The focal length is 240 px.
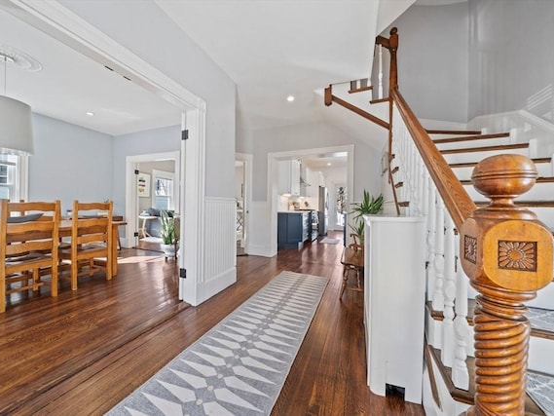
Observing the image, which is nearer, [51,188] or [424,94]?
[424,94]

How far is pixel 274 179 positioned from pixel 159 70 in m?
2.98

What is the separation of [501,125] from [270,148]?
10.6 ft

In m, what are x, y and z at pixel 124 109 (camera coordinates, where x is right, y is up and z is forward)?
(-2.57, 1.64, 3.89)

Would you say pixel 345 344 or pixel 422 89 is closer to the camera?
pixel 345 344

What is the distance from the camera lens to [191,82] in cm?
227

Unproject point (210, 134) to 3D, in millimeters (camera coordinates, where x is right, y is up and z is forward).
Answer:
(-724, 787, 2562)

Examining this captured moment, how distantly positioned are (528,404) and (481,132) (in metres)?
2.83

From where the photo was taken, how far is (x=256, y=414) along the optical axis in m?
1.14

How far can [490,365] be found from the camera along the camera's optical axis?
452 mm

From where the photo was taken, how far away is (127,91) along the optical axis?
129 inches

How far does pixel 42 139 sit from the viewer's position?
4.09 meters

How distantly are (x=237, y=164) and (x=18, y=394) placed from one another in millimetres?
5563

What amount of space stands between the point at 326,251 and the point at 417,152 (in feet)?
12.8

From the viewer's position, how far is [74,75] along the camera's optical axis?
9.38ft

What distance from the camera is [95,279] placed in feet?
9.67

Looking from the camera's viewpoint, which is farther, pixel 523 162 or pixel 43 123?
pixel 43 123

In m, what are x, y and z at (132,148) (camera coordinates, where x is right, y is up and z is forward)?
(-3.15, 1.29, 5.07)

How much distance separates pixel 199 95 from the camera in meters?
2.38

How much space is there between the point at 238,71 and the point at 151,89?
1.24 meters

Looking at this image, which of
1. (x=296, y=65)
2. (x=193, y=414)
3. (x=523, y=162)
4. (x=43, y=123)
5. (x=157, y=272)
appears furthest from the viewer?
(x=43, y=123)

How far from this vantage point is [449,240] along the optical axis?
37.4 inches

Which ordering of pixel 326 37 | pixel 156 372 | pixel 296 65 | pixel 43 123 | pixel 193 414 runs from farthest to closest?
pixel 43 123 > pixel 296 65 > pixel 326 37 > pixel 156 372 > pixel 193 414
